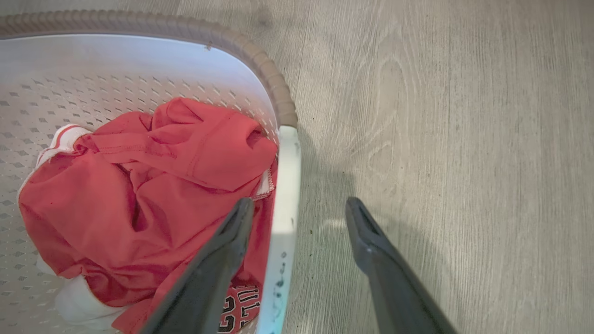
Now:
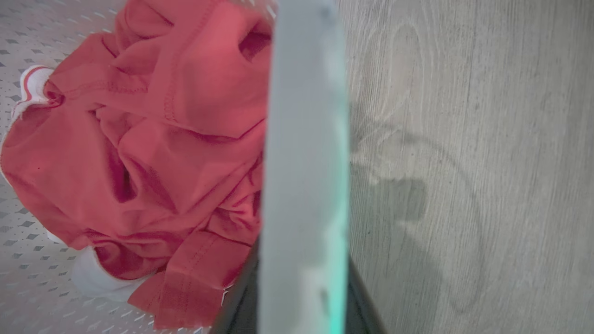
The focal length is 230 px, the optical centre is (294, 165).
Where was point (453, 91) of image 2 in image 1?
[435, 114]
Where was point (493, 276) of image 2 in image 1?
[493, 296]
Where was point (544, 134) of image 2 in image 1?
[522, 154]
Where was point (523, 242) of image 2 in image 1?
[519, 258]
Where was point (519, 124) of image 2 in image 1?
[498, 143]
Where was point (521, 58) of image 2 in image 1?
[492, 89]
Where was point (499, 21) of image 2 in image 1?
[470, 60]
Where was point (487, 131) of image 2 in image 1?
[469, 149]
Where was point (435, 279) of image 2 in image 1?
[433, 298]
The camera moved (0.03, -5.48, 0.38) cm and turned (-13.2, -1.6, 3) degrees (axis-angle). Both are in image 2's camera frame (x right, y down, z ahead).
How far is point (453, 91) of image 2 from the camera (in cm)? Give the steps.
Same point in image 1: (435, 114)
Lens distortion: small
Corrected for the turn = (435, 114) rotated by (13.2, 1.6, -3) degrees = (452, 44)
Shift in y = 44 - 91 = -47 px
Pixels from centre = 44 - 165 = -121 px
Depth = (focal length * move down - pixels from centre * move ahead) / shift = (230 * (-5.48) - (-121) * 0.38) / (-47) = (-1260.4 - (-45.98)) / (-47) = -1214.42 / (-47) = 25.8 cm
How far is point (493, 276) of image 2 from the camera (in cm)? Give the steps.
Same point in image 1: (493, 296)
Lens distortion: too large to triangulate
Depth: about 25.4 cm
